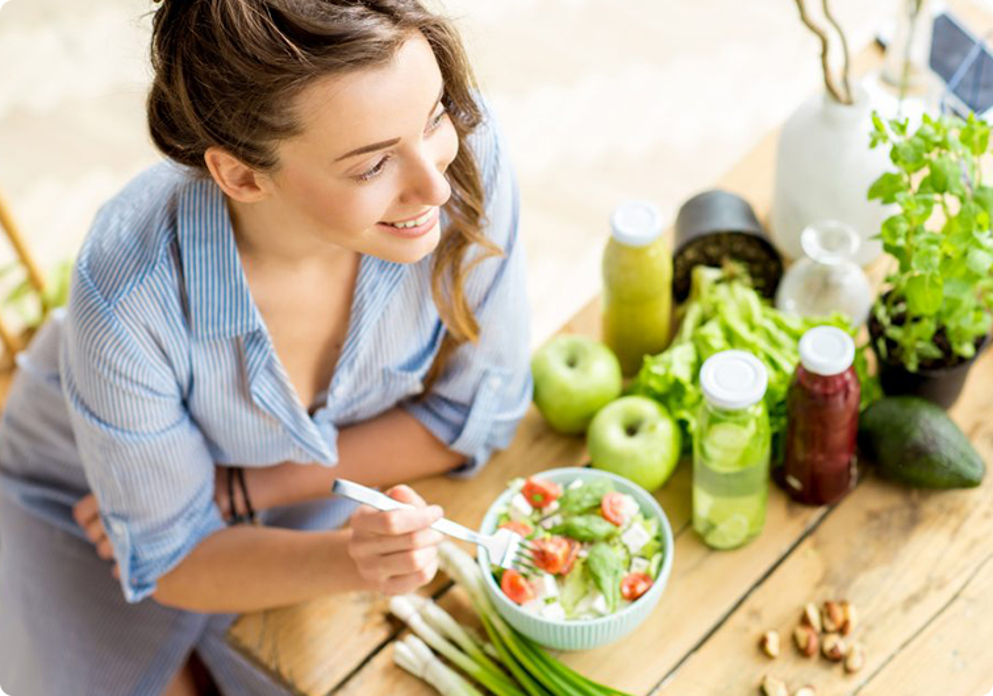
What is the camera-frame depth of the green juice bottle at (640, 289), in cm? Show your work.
Edges: (634, 201), (633, 376)
Physical span parallel to the image plane ≈ 24.4 cm
Span in pixels = √((634 - 633)² + (376 - 201)²) = 175 px
Focal length ≈ 1200 px
Distance = focal length × physical span / span in pixels = 1200 × 24.4 / 175 = 167.3 cm
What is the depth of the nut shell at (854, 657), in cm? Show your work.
Edges: (859, 644), (850, 673)
Physical span parallel to the image plane ≈ 3.6 cm
Span in pixels = √((859 - 850)² + (673 - 644)²) = 30 px
Distance = focal length × physical span / span in pixels = 1200 × 3.6 / 30 = 144.0 cm
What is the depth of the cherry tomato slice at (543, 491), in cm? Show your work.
Edges: (521, 492), (561, 492)
Physical span parallel to the image plane ≈ 5.0 cm
Span in pixels = 561 - 521 = 40 px
Distance = focal length × physical span / span in pixels = 1200 × 5.0 / 40 = 150.0 cm
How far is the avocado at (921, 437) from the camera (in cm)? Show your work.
Edges: (858, 444), (973, 444)
Physical span parallel to the image plane ≈ 14.6 cm
Span in pixels = 973 - 858 = 115 px
Distance = focal length × physical span / span in pixels = 1200 × 14.6 / 115 = 152.3 cm
